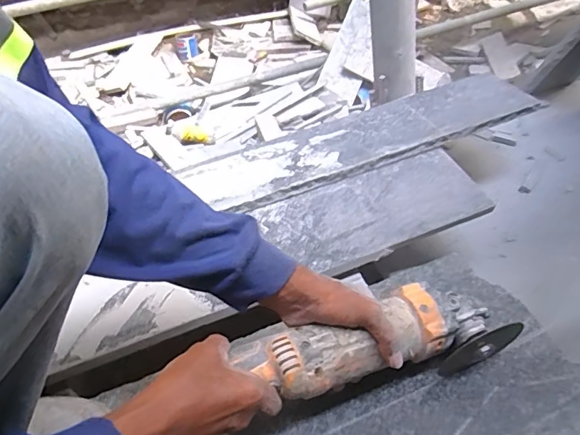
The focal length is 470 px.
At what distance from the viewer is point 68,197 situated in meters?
0.22

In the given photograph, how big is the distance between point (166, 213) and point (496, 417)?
394 millimetres

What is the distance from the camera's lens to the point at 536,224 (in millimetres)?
831

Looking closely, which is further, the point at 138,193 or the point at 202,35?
the point at 202,35

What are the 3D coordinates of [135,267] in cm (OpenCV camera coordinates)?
(-12.9, 4.1, 39.5)

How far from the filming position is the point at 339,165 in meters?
0.72

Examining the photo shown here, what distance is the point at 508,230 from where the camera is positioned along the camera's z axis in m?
0.83

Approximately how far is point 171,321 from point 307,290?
22.3cm

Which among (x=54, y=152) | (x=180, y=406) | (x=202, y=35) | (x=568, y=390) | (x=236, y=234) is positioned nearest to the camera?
(x=54, y=152)

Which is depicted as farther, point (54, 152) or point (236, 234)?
point (236, 234)

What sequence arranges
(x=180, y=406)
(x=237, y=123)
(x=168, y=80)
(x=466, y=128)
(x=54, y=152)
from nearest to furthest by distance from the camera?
(x=54, y=152) < (x=180, y=406) < (x=466, y=128) < (x=237, y=123) < (x=168, y=80)

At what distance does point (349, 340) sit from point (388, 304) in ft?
0.21

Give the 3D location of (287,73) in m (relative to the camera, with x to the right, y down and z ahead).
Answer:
(-0.013, -0.659, 2.170)

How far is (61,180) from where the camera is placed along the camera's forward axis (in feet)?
0.70

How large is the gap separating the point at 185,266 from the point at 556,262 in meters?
0.64

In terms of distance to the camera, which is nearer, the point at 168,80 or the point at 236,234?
the point at 236,234

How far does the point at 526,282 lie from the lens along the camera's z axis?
2.497ft

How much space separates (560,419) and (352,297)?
0.838 feet

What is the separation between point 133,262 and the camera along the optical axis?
394mm

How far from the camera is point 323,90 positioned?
2.08m

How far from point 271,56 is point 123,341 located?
82.84 inches

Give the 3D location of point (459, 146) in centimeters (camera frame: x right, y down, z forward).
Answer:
(34.6, -14.5, 96.8)

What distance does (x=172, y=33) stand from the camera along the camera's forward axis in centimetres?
250.4
